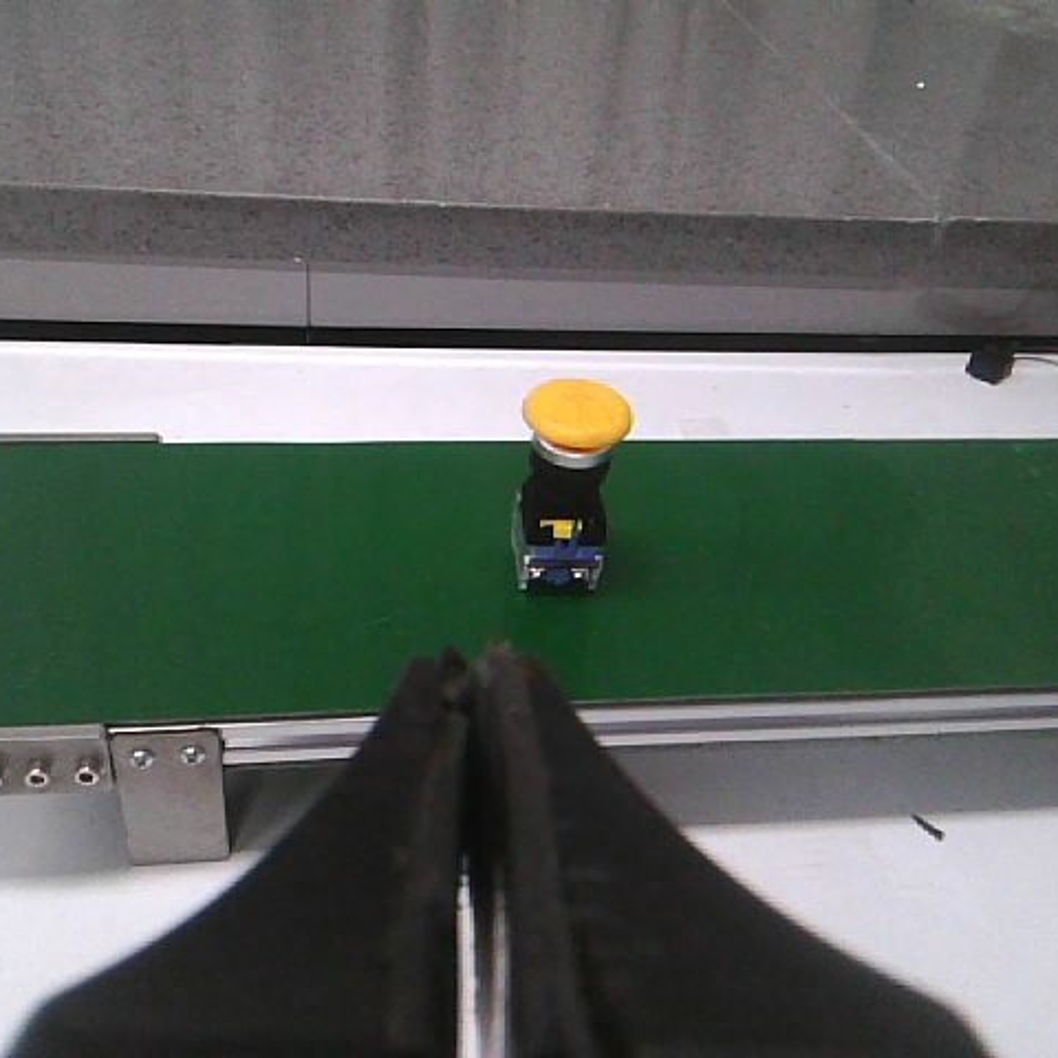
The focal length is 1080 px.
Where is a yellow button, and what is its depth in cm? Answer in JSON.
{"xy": [574, 413], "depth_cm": 36.6}
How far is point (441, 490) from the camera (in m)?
0.447
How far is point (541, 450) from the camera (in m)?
0.369
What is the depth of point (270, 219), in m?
0.601
